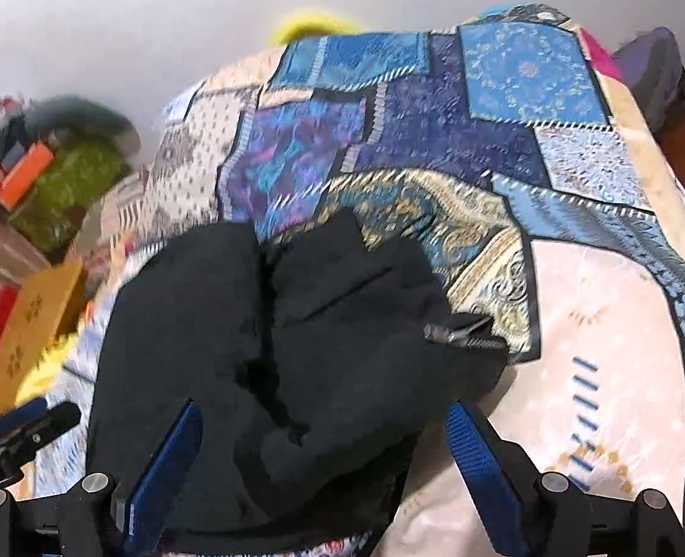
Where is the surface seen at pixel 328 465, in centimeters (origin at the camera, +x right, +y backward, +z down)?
(-0.5, -15.0, 8.0)

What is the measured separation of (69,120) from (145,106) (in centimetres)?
32.9

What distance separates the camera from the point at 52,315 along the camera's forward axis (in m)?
0.62

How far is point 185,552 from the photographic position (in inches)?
7.86

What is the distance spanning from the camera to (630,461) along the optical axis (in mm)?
130

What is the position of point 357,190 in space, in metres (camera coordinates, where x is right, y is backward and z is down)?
(0.013, -0.316, -0.075)

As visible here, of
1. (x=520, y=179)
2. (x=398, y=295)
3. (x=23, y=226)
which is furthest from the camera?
(x=23, y=226)

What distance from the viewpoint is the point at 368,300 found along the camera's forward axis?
243mm

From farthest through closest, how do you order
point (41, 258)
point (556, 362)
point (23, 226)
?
point (41, 258)
point (23, 226)
point (556, 362)

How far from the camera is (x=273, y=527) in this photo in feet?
0.60

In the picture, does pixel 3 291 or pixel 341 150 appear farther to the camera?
pixel 3 291

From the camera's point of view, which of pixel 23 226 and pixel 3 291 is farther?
pixel 23 226

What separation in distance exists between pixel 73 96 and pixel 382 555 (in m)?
1.70

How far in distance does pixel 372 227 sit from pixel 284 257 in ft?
0.24

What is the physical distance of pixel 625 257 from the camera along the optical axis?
19.8 cm

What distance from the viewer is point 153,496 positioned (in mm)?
65

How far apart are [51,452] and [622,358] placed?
1.917 feet

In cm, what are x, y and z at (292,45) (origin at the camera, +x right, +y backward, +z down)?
(-8.2, -59.0, -42.1)

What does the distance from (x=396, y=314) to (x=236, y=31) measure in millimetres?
1309

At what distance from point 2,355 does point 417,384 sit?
99.2 centimetres

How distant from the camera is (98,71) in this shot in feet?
3.77

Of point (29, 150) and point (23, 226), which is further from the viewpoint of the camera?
point (23, 226)

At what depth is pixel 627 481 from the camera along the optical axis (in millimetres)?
125
